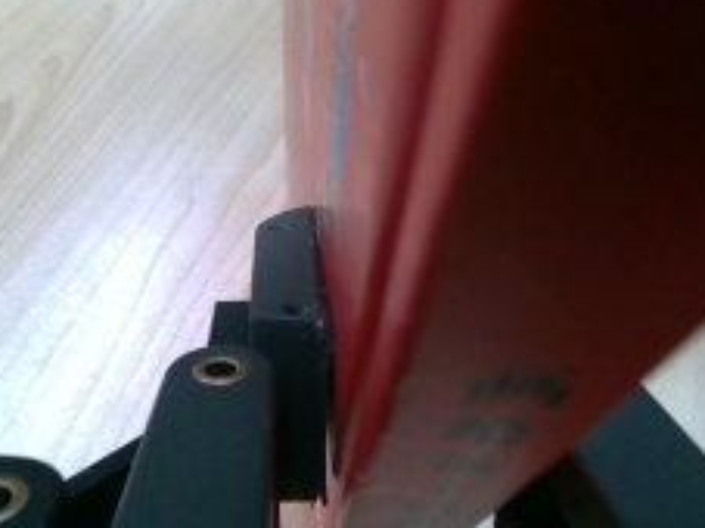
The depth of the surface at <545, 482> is three inches.
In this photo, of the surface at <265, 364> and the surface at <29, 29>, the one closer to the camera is the surface at <265, 364>.
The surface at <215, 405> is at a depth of three inches.
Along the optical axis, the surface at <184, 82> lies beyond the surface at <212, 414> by ten inches.
